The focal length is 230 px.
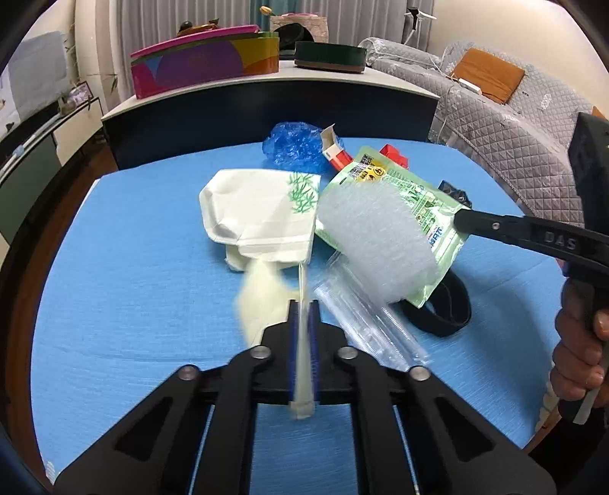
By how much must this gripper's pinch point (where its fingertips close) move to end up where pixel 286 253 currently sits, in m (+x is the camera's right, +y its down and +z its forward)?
(-0.014, -0.031, 0.039)

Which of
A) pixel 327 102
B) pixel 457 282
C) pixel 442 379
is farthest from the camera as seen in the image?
pixel 327 102

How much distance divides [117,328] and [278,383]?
0.531 feet

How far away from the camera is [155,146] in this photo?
291mm

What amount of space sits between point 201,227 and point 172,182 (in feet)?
0.343

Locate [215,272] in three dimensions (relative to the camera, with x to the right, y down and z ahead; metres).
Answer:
(-0.073, 0.020, 0.179)

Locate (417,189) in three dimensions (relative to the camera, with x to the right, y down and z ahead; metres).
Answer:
(0.092, -0.048, 0.172)

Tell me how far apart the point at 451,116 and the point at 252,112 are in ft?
3.158

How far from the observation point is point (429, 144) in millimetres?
377

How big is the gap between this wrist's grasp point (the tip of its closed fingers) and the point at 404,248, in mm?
69

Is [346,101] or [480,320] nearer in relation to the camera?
[480,320]

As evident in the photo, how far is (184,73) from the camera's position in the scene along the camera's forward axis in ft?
0.803

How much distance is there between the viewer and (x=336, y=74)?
1.036 feet

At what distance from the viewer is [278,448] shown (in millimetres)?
101

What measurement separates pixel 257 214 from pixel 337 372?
0.129 meters

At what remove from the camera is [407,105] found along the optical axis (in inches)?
12.81

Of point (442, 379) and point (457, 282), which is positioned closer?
point (442, 379)

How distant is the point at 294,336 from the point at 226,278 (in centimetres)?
11.0

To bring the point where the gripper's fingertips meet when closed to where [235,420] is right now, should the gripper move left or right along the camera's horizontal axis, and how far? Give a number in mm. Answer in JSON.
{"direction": "left", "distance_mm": 17}

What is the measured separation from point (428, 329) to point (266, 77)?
358mm

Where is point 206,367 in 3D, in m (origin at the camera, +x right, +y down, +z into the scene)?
(-0.065, 0.079, 0.131)

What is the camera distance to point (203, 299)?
163 millimetres

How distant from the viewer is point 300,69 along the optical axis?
33.3cm

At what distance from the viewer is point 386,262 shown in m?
0.134

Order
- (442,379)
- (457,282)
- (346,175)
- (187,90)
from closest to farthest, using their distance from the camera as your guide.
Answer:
(442,379)
(457,282)
(346,175)
(187,90)

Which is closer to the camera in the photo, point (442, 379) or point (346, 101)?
point (442, 379)

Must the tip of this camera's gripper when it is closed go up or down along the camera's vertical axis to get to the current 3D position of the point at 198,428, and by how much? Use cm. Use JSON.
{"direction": "down", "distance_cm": 1.9}
